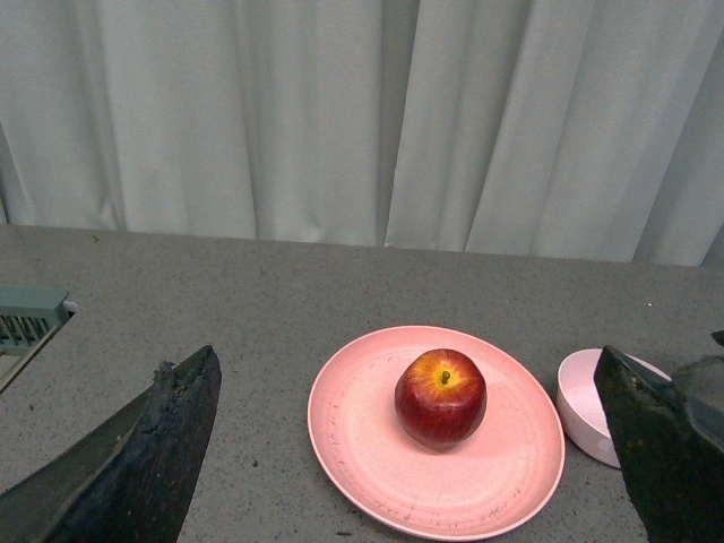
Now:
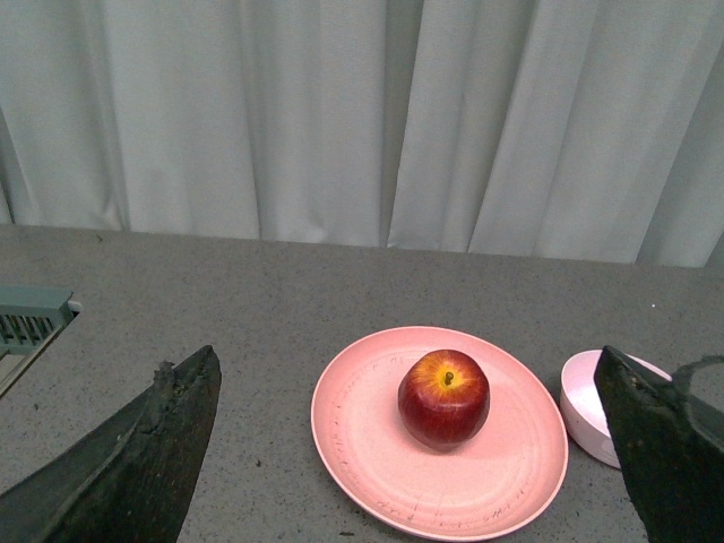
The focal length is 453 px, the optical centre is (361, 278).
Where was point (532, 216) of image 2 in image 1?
[529, 215]
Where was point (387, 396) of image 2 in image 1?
[384, 396]
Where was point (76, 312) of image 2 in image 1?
[72, 313]
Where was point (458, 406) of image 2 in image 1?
[455, 406]
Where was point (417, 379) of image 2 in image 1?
[414, 379]
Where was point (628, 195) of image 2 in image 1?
[624, 193]
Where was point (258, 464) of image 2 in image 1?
[255, 464]
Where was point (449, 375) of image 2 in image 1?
[446, 374]
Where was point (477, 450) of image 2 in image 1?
[474, 450]
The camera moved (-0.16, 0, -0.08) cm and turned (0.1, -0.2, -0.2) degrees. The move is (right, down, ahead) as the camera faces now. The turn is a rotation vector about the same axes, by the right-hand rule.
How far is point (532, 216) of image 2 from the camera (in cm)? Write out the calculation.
Match in image 1: (529, 215)
Lens distortion: small
Corrected for the turn = (529, 215) rotated by (-0.1, 0.2, 0.2) degrees = (531, 216)
Parallax in x = 531 - 532 = -1 px, too small to triangulate
Depth by eye ≈ 67.0 cm
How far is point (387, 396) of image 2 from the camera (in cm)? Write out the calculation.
Match in image 1: (384, 396)
Lens distortion: small
Corrected for the turn = (384, 396) rotated by (-0.1, 0.2, 0.2) degrees = (385, 397)
Parallax in x = 385 - 387 = -2 px, too small to triangulate
Depth by eye ≈ 45.0 cm
